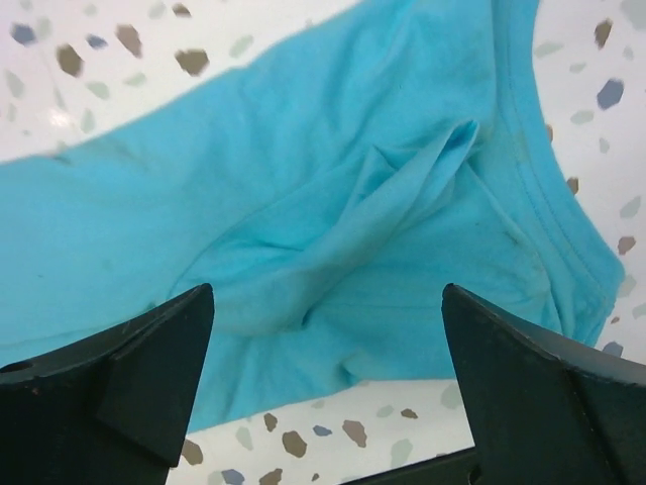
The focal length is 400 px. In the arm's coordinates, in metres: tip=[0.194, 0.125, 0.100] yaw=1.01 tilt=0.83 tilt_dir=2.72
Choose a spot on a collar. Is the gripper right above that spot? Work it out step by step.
Collar: at (544, 213)
Where the gripper would land: (348, 271)
Error right in the picture ≈ 0.108 m
Error up in the picture ≈ 0.033 m
Picture right, in the arm's axes = (cos(yaw), sin(yaw)) = (cos(1.01), sin(1.01)) = (0.532, 0.847)
Picture up, in the arm's axes = (-sin(yaw), cos(yaw)) = (-0.847, 0.532)
Move = error right * picture right + error up * picture up = 0.108 * (0.532, 0.847) + 0.033 * (-0.847, 0.532) = (0.030, 0.109) m
Target = tip + move = (0.194, 0.125) + (0.030, 0.109) = (0.224, 0.234) m
Distance to move = sqrt(0.030^2 + 0.109^2) = 0.113 m
Lined up (within 0.02 m)? 0.113 >= 0.02, so no
